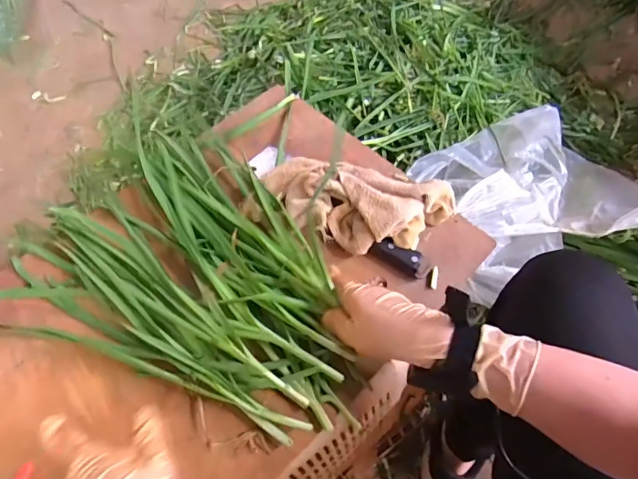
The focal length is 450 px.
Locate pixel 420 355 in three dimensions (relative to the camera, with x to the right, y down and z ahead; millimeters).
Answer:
(85, 98, 377)

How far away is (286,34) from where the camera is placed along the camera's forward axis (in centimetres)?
123.8

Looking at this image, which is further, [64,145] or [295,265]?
[64,145]

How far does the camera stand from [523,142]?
83.9 centimetres

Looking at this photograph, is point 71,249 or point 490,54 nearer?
point 71,249

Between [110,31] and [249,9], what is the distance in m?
0.440

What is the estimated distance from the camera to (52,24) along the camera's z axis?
56.91 inches

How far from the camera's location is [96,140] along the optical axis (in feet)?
3.903

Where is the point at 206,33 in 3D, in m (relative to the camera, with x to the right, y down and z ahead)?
(-0.350, -0.642, 1.398)

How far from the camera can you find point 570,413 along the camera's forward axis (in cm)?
32.8

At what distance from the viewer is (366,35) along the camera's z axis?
3.571 feet

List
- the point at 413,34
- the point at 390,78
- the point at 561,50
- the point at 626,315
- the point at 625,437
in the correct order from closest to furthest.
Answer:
the point at 625,437
the point at 626,315
the point at 390,78
the point at 413,34
the point at 561,50

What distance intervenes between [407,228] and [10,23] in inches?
56.84

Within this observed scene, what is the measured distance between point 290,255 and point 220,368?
13.7cm

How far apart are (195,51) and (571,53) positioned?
1.108 meters

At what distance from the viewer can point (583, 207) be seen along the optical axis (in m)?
0.816

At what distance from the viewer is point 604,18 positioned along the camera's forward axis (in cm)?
144.6

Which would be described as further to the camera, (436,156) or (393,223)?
(436,156)

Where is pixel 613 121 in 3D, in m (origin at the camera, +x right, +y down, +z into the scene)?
(0.797, -0.318, 1.212)

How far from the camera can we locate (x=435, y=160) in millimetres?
850

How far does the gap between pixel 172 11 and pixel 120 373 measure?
1348 mm

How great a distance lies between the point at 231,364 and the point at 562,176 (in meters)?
0.691

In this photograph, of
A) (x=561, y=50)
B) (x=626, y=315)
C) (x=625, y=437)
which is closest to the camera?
(x=625, y=437)
